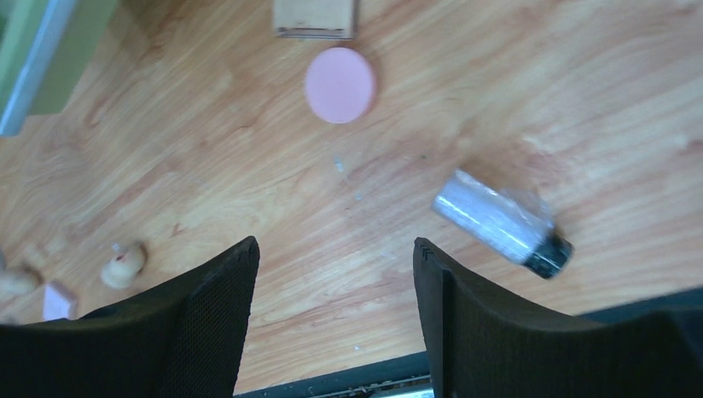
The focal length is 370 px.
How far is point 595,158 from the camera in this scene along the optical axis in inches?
9.14

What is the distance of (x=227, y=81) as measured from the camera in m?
0.327

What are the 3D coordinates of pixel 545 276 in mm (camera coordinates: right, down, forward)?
(125, 50, 235)

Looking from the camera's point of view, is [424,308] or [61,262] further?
[61,262]

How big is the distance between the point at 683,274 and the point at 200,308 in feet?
0.930

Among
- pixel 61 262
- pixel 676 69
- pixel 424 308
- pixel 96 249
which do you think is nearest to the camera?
pixel 424 308

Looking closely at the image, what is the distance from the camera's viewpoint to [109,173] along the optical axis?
0.422 metres

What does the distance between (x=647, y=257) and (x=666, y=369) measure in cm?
25.6

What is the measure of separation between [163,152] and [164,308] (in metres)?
0.348

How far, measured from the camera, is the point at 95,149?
1.382 feet

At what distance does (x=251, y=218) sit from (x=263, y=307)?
0.096m

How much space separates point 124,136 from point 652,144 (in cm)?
46.6

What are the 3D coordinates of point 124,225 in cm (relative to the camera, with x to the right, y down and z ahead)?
(-27.2, 3.2, 43.5)

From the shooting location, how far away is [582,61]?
22.3cm

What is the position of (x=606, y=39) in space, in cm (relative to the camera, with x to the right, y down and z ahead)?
(15.1, -9.5, 21.5)

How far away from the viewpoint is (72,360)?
2.01 inches

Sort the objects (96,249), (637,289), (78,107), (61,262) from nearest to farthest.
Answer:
(637,289), (78,107), (96,249), (61,262)

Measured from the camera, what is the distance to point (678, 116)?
0.211m

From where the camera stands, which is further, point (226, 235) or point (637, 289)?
point (226, 235)

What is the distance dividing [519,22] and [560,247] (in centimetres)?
14.4

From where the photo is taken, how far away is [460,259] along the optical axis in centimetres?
28.4

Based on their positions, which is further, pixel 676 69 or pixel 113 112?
pixel 113 112

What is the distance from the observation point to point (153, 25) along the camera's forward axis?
0.343m
